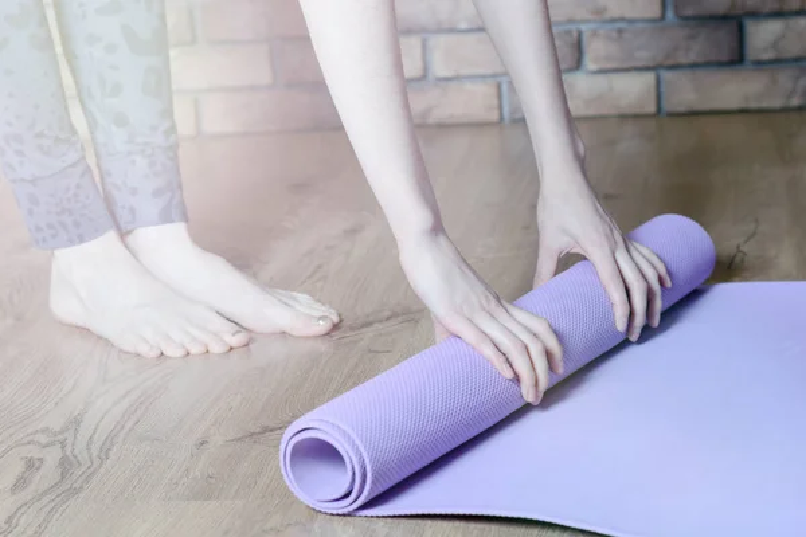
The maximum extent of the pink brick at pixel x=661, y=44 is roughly 0.200 meters.
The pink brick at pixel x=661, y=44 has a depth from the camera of 2.483 meters.
